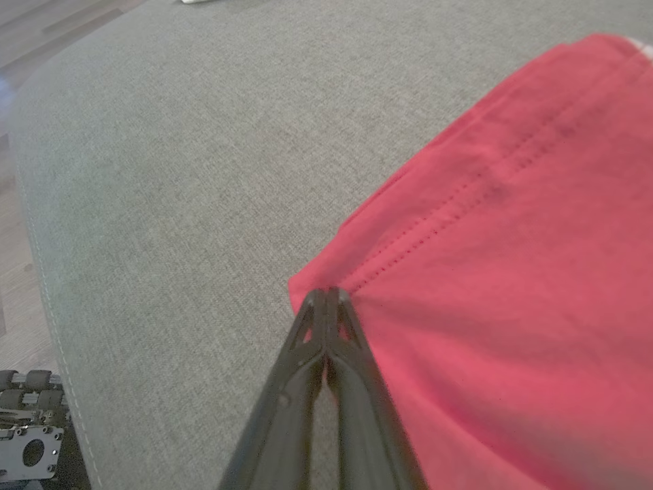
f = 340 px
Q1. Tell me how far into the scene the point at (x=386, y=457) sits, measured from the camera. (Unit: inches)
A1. 2.1in

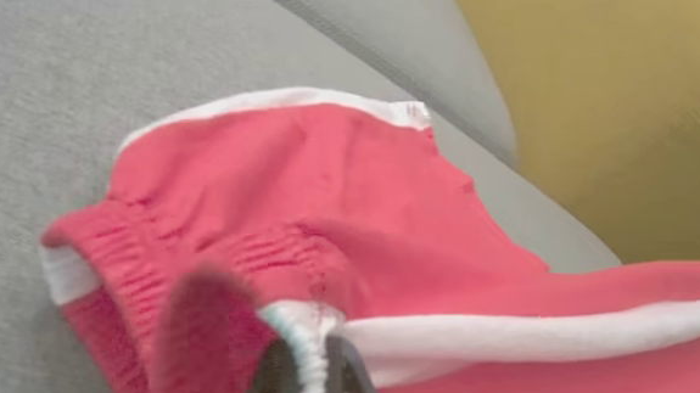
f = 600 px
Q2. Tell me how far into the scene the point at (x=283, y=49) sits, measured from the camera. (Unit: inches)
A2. 14.3in

